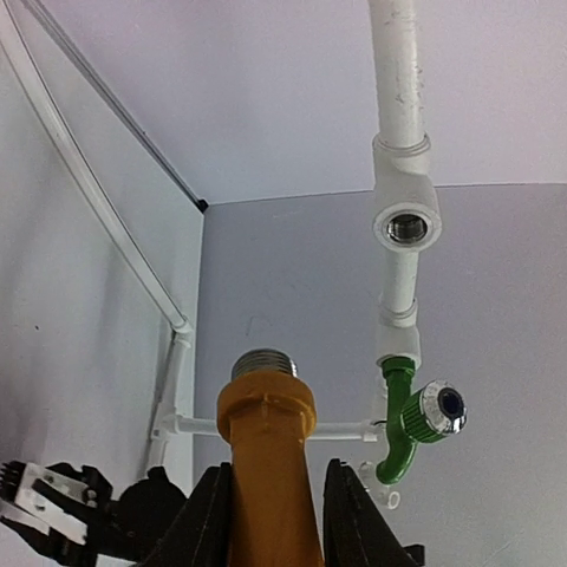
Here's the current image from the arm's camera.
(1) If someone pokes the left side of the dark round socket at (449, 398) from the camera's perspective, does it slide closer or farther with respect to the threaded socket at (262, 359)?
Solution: farther
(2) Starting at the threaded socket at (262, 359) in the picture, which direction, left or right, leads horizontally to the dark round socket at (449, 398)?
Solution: right
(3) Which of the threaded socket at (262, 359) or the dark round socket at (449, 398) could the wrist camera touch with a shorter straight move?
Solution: the threaded socket
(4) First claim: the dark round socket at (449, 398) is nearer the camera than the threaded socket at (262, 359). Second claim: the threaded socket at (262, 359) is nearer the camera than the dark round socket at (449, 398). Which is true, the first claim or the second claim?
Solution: the second claim
